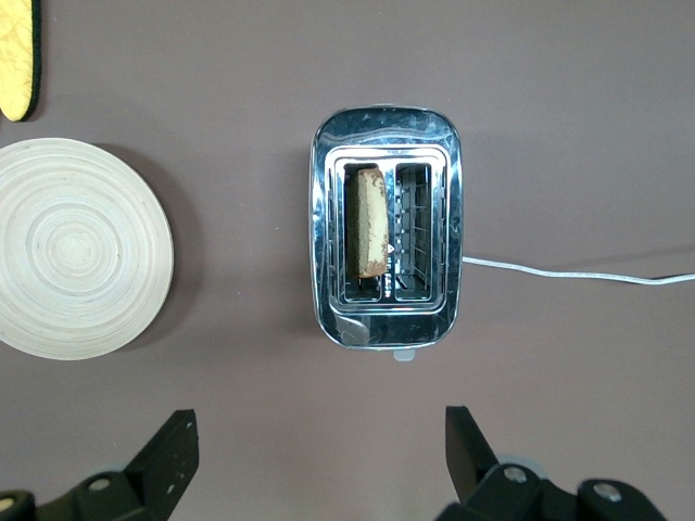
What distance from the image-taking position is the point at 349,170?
1.396ft

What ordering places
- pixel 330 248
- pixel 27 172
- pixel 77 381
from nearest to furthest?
pixel 330 248 < pixel 27 172 < pixel 77 381

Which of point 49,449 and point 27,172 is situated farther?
point 49,449

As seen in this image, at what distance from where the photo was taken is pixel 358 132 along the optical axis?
1.345 ft

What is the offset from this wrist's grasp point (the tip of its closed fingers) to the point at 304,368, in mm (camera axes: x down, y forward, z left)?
(100, 468, 57)

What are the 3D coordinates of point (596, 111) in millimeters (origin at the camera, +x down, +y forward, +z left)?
(-214, 589, -349)

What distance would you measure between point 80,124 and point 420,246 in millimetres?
501

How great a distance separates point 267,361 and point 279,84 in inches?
15.74

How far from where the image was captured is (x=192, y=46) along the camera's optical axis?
1.870 feet

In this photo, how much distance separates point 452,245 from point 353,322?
129mm

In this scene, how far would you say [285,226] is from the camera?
0.604 meters

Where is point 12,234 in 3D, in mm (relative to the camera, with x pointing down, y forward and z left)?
(-38, 583, 472)

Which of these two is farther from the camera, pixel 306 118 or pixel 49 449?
pixel 49 449

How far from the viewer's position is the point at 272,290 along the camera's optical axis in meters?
0.616

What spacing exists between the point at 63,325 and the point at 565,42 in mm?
811

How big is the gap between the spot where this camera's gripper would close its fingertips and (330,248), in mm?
273

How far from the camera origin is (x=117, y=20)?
22.21 inches

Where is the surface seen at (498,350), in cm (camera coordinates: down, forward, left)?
(13.3, 63.2, -22.5)

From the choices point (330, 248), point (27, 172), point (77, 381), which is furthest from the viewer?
point (77, 381)

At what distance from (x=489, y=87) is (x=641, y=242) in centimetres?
32.1

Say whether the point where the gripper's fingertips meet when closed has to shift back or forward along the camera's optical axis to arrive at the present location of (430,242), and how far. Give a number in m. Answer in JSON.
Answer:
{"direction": "forward", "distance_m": 0.281}

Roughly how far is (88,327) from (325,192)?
1.389 feet

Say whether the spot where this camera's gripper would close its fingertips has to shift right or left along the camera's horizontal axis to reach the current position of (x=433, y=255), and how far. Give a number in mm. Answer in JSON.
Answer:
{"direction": "right", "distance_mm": 99}

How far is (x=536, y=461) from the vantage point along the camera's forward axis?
657mm

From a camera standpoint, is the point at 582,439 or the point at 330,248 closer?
the point at 330,248

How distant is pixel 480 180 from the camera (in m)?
0.599

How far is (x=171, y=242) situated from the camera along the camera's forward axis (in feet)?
1.858
